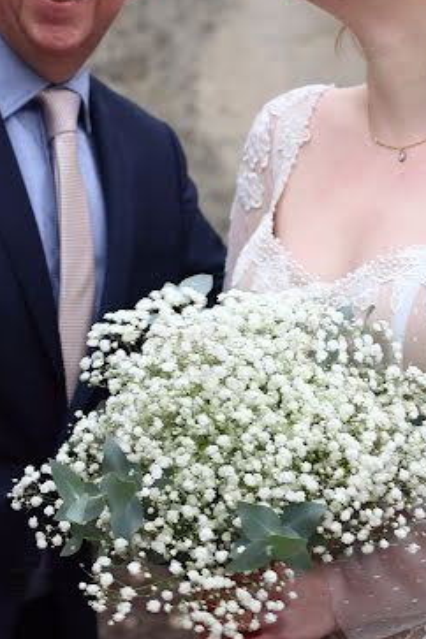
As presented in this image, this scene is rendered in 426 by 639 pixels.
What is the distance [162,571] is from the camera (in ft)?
7.56

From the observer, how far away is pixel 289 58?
7297mm

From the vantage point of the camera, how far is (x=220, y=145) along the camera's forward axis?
7.20 metres

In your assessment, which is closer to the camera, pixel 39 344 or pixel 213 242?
pixel 39 344

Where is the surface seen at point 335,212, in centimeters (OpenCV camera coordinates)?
(24, -21, 284)

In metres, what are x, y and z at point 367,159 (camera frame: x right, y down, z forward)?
(0.31, -0.32, 2.88)

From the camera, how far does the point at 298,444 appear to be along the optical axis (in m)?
2.13

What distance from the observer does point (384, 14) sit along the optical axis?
9.03 feet

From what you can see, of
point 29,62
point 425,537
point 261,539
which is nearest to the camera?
point 261,539

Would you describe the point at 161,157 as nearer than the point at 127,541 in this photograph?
No

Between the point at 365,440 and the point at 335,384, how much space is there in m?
0.10

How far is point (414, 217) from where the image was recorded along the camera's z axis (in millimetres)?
2674

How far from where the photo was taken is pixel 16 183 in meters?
3.02

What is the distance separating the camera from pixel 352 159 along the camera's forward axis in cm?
292

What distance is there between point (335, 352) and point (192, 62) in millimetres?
4933

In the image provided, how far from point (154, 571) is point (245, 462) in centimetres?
27

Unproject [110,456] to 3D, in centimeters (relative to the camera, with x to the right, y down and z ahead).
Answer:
(-16, 21, 224)

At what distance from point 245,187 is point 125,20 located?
3857mm

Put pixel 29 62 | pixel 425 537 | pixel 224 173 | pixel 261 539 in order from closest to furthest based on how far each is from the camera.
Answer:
1. pixel 261 539
2. pixel 425 537
3. pixel 29 62
4. pixel 224 173

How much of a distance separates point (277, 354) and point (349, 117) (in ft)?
3.06

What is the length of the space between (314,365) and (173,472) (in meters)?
0.27

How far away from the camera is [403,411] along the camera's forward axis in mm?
2256

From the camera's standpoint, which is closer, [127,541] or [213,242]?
[127,541]
